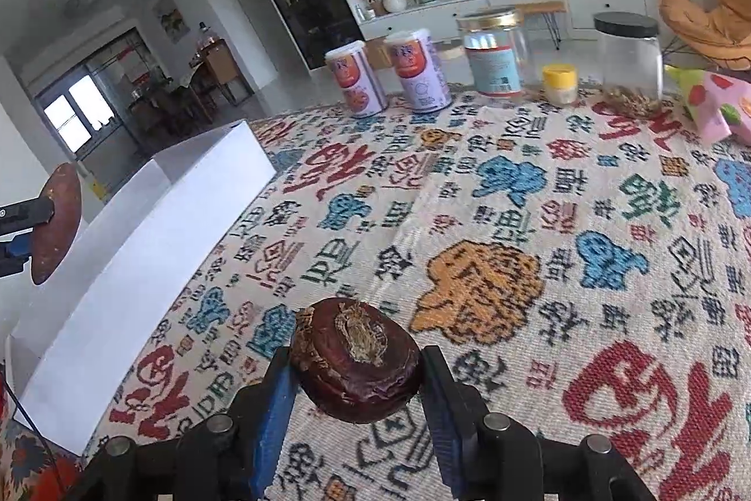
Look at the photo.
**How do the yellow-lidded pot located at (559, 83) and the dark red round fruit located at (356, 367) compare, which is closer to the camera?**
the dark red round fruit

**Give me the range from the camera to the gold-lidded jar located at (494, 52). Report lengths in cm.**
about 35.2 cm

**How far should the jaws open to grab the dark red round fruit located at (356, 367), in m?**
about 0.036 m

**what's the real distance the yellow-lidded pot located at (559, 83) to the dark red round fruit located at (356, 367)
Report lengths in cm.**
about 42.7 cm

